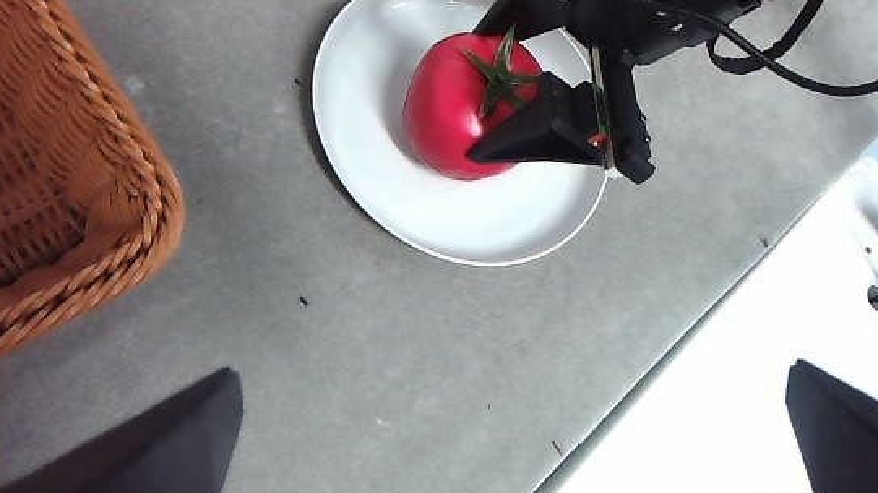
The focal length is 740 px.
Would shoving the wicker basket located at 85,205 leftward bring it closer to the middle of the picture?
no
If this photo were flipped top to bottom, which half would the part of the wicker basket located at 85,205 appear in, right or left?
left
